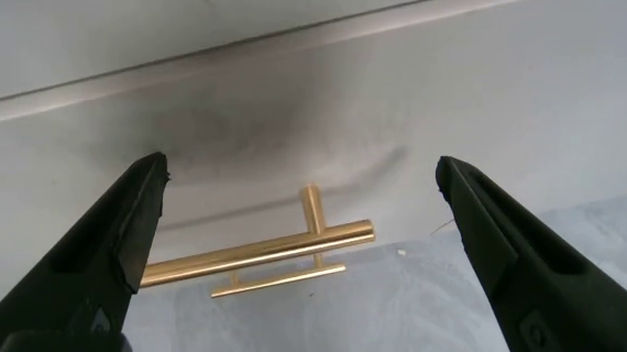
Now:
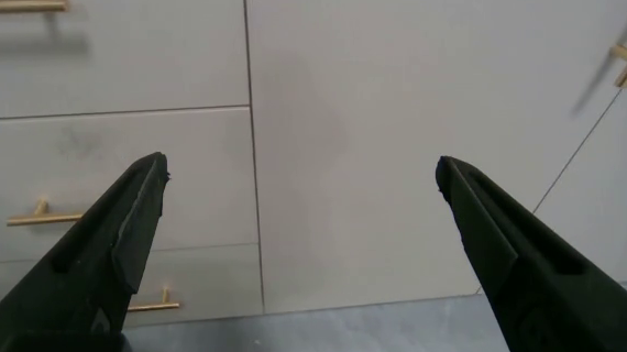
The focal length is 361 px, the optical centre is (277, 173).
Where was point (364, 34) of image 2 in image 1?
out of view
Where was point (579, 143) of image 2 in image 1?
out of view
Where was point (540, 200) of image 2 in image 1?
out of view
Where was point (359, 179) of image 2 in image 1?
out of view
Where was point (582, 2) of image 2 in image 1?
out of view
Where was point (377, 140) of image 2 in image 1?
out of view
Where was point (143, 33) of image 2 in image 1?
out of view
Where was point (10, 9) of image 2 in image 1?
out of view
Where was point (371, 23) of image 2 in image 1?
out of view
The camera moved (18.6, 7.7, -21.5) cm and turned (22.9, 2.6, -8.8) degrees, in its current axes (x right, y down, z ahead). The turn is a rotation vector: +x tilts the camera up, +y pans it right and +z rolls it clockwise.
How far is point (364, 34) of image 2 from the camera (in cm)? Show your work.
Same point in image 1: out of view, so can't triangulate
Depth by eye ≈ 34.4 cm
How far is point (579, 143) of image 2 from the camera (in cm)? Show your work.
Same point in image 1: out of view, so can't triangulate
Depth by eye ≈ 51.1 cm
